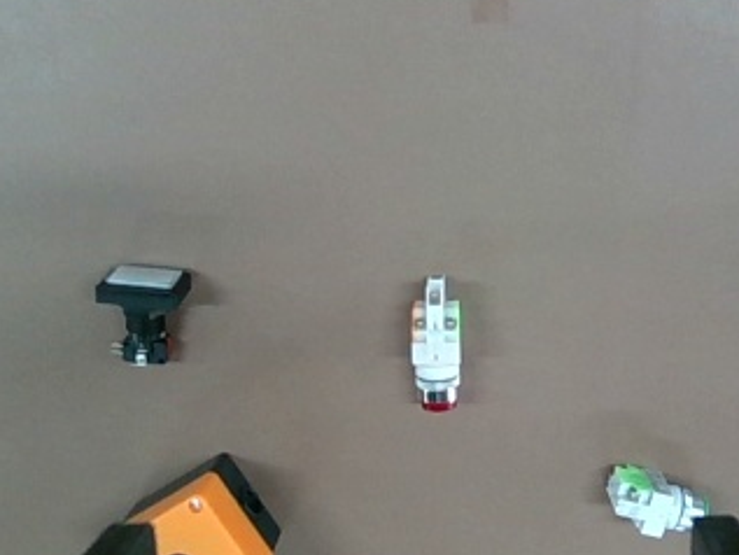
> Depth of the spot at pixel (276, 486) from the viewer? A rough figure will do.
Close to 0.63 m.
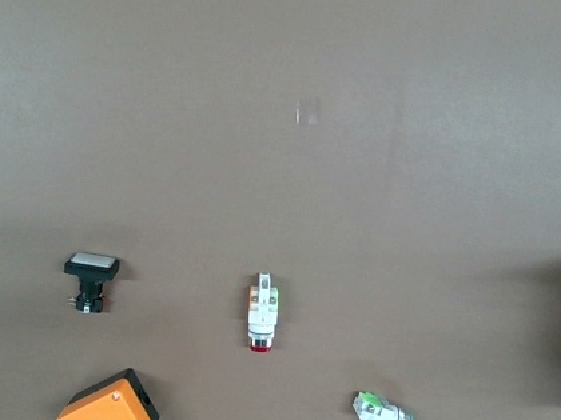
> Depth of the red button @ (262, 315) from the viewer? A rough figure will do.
Close to 0.54 m.
